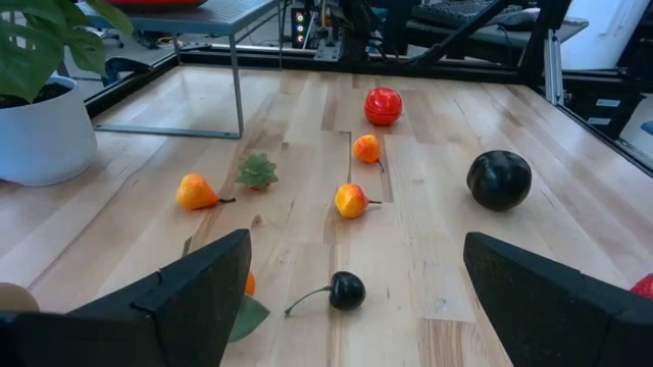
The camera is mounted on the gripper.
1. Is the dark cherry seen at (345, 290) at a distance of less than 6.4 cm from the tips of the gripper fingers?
No.
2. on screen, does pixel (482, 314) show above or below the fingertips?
Below.
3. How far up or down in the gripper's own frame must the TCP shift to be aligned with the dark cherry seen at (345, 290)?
Down by 8.1 cm.
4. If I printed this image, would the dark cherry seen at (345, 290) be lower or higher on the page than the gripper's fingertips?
Lower.
